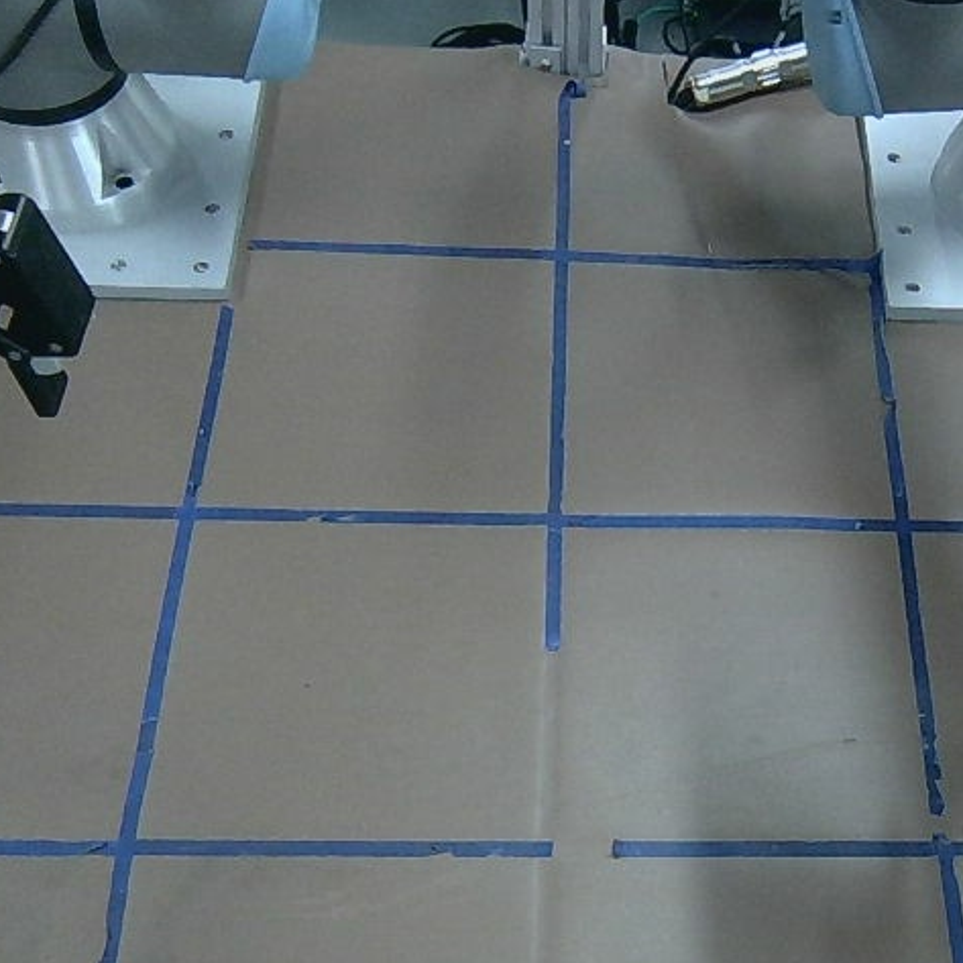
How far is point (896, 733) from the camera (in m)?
0.906
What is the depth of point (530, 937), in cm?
82.6
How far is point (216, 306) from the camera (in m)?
1.047
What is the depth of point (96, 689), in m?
0.895
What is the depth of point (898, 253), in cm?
109.1
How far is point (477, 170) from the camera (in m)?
1.140
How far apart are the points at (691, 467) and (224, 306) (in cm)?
36.8
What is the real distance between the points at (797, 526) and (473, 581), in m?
0.226
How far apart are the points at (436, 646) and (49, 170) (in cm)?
47.0
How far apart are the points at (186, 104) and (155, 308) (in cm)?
20.0
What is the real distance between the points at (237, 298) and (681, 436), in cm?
34.8
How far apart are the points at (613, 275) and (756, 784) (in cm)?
43.5
